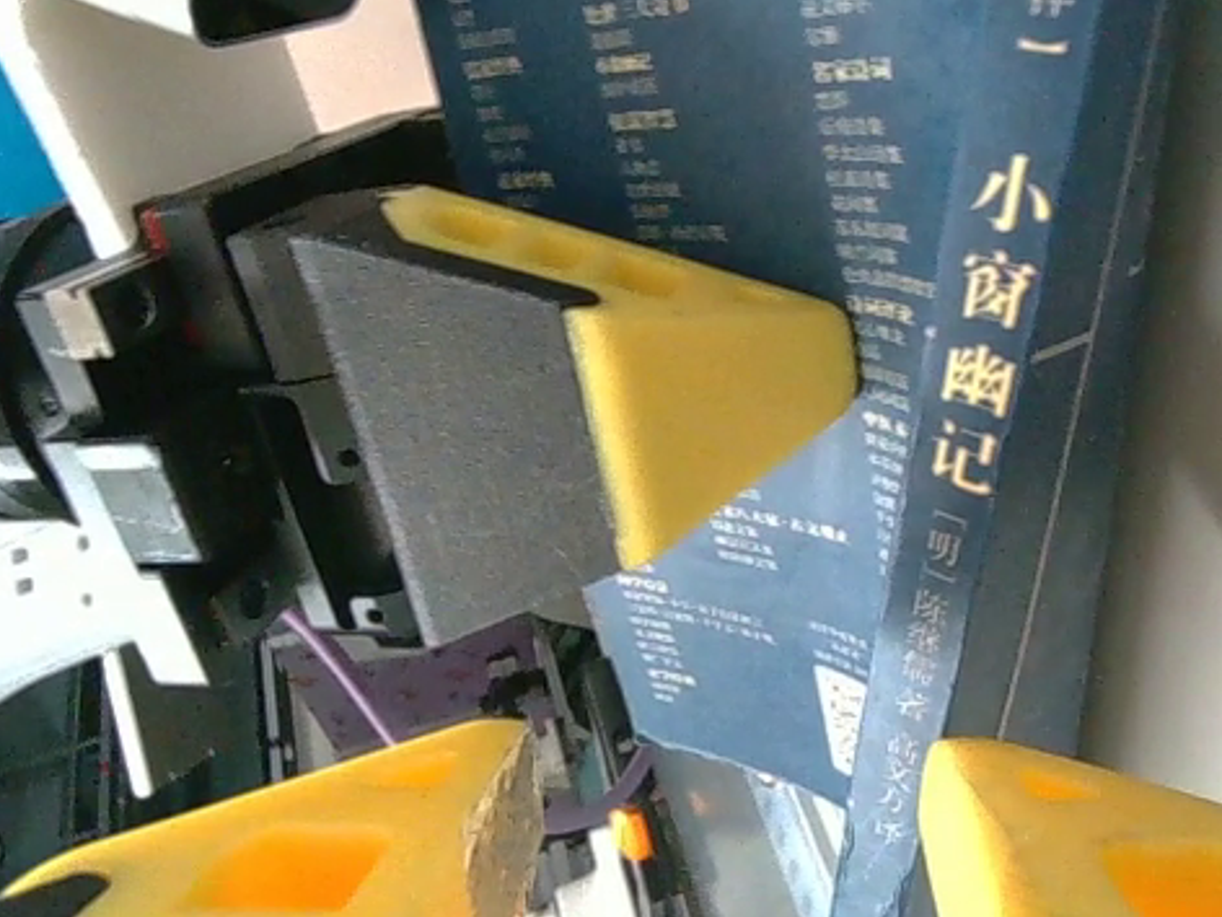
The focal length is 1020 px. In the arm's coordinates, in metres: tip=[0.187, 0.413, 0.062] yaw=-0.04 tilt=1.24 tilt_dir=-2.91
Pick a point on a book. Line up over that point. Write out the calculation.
Book: pixel (759, 97)
Spot straight below the gripper: (1181, 621)
Gap right in the picture ≈ -0.060 m
Gap up in the picture ≈ 0.037 m
Picture right, in the arm's axes = (cos(yaw), sin(yaw)) = (cos(-0.04), sin(-0.04)) = (0.999, -0.040)
Picture up, in the arm's axes = (-sin(yaw), cos(yaw)) = (0.040, 0.999)
Move = gap right × picture right + gap up × picture up = -0.060 × (0.999, -0.040) + 0.037 × (0.040, 0.999) = (-0.058, 0.039) m
Target = tip + move = (0.187, 0.413) + (-0.058, 0.039) = (0.129, 0.452) m
Distance to move = √((-0.058)² + 0.039²) = 0.070 m
Lined up already (within 0.02 m)? 0.070 ≥ 0.02, so no
